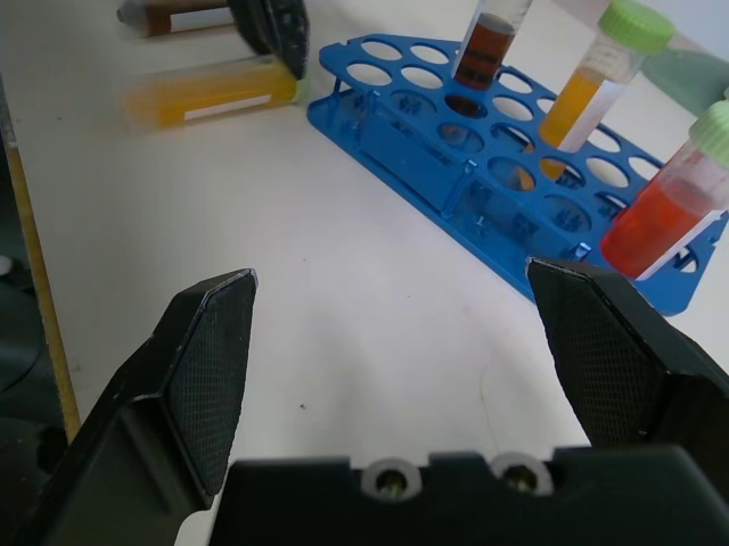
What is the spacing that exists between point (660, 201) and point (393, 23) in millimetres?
315

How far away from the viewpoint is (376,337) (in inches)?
8.15

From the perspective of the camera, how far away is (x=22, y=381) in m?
0.376

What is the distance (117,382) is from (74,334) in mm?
139

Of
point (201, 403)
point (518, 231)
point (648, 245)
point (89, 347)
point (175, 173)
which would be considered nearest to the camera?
point (201, 403)

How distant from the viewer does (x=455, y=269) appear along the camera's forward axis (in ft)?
0.815

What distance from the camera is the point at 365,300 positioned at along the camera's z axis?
8.59 inches

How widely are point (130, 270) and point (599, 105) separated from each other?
0.833 ft

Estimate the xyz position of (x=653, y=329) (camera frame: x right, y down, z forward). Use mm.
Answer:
(44, 8, 66)

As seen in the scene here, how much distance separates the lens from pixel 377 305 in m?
0.219

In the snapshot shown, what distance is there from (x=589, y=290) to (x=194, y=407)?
0.219 feet

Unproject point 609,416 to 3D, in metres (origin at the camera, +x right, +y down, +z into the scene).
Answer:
(0.041, 0.024, 0.073)

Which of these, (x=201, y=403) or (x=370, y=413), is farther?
(x=370, y=413)

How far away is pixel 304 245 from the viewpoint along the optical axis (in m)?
0.231

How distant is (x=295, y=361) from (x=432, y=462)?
142 millimetres

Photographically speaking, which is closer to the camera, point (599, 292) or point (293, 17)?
point (599, 292)

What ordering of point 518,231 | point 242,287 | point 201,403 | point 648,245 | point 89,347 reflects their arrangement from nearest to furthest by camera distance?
point 201,403, point 242,287, point 89,347, point 648,245, point 518,231

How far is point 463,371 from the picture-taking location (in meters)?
0.207

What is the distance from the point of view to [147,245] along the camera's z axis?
208 mm

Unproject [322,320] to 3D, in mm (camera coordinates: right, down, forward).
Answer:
(-16, 22, 206)

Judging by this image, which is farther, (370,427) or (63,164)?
(63,164)

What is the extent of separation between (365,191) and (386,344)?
10.3 centimetres

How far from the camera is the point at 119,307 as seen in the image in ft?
0.612
